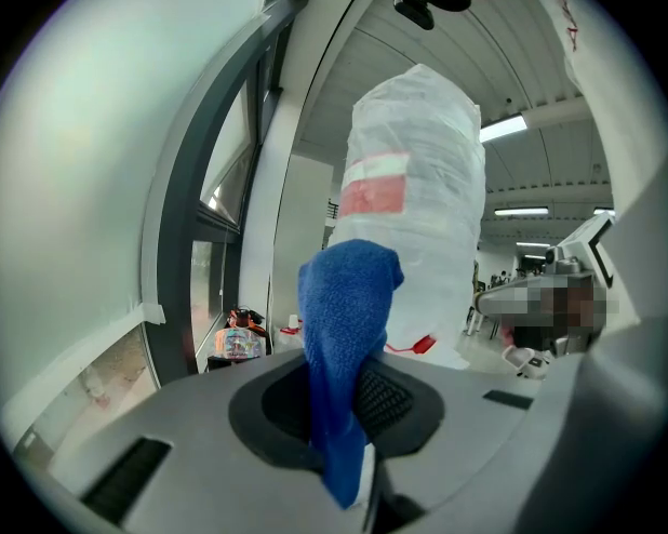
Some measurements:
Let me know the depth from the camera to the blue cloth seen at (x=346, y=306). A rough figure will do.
9 cm

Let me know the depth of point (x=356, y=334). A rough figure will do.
8 cm

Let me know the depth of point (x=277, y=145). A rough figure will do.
117 cm

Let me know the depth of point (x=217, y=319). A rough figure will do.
104 cm

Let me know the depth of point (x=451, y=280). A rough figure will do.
18 cm

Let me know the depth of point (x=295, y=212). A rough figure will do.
130 cm

